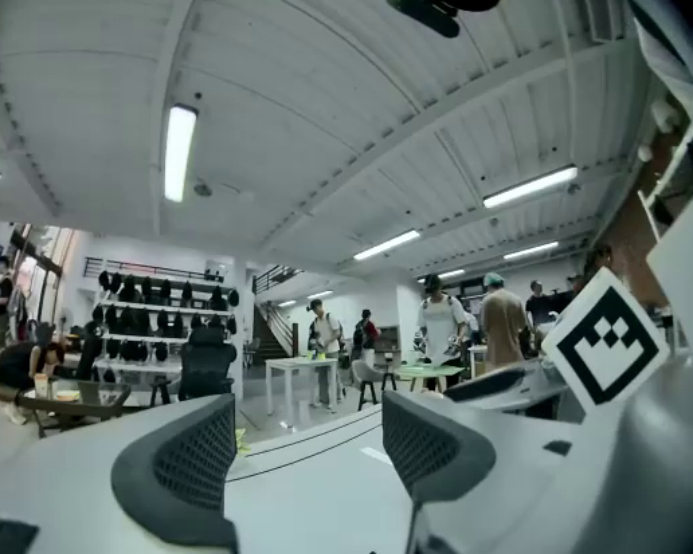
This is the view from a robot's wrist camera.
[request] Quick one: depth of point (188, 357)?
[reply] 1.38 metres.
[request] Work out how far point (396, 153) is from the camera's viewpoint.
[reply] 1.84 metres.
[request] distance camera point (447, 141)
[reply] 1.89 metres.
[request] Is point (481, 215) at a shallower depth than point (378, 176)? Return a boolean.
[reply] False
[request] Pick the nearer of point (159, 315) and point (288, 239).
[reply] Point (159, 315).
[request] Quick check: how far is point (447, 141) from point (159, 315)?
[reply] 3.92 metres.
